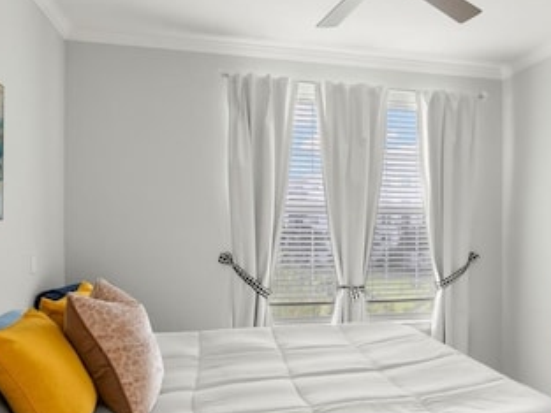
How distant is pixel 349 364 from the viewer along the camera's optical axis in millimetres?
2235

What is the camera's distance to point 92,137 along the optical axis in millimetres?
3892

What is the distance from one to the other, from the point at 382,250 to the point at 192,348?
2.03m

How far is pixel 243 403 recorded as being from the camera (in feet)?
5.96

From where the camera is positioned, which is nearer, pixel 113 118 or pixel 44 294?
pixel 44 294

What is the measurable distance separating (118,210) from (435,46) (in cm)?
265

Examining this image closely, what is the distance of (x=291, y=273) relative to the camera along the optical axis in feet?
13.3

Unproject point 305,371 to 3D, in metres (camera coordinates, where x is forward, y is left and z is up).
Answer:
(2.16, -0.14, -0.70)

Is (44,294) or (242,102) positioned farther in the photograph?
(242,102)

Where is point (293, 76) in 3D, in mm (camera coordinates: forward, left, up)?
(4076, -160, 1009)

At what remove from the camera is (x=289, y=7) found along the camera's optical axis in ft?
10.9

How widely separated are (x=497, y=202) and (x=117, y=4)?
10.7 ft

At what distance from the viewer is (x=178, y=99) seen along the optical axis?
3.97 m

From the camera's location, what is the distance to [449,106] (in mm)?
4149

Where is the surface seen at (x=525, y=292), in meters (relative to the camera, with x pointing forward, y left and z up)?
(3.97, -2.05, -0.70)

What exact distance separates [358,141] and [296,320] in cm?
149

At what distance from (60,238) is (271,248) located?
1.44 meters

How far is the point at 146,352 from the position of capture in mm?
1901

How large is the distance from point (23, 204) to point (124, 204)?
0.90m

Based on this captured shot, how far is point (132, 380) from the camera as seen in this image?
177cm
